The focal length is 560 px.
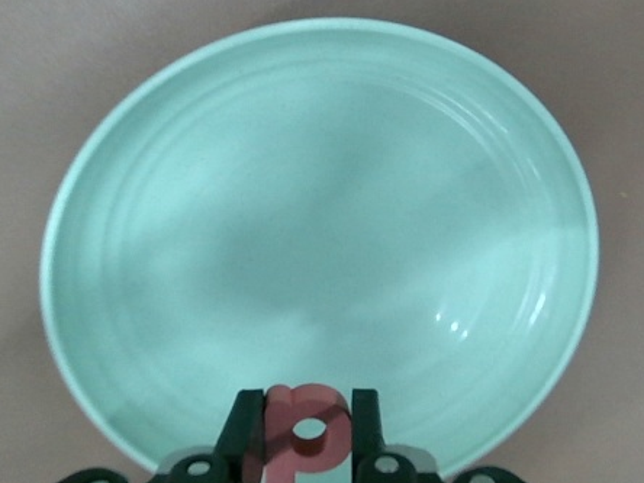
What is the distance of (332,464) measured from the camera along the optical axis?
0.16 m

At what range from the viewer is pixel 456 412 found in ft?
0.80

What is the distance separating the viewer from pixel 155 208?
0.663ft

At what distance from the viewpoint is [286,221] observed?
211mm

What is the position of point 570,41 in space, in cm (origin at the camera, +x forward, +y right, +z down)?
(19.8, 9.1, -7.3)

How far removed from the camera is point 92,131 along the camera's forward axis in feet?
0.64

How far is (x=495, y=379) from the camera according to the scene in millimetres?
238

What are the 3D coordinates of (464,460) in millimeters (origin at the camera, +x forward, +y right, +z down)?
(240, 61, 92)

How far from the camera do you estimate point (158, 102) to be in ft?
0.57

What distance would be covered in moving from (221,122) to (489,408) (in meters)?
0.16

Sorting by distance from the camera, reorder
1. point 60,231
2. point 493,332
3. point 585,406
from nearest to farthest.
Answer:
1. point 60,231
2. point 493,332
3. point 585,406

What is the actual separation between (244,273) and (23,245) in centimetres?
8.1

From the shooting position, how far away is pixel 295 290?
0.22 m

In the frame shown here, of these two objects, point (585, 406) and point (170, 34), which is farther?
point (585, 406)

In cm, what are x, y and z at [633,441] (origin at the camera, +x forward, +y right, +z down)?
(28.4, 15.8, 10.2)

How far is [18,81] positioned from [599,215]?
225 mm

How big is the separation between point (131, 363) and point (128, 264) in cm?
3.9

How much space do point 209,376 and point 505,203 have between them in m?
0.14

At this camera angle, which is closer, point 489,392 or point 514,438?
point 489,392

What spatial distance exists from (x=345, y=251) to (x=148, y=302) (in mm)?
77

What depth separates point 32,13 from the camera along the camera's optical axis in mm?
178

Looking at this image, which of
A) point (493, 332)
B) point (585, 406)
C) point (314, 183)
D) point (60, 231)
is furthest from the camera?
point (585, 406)

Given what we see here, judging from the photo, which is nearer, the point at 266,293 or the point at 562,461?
the point at 266,293
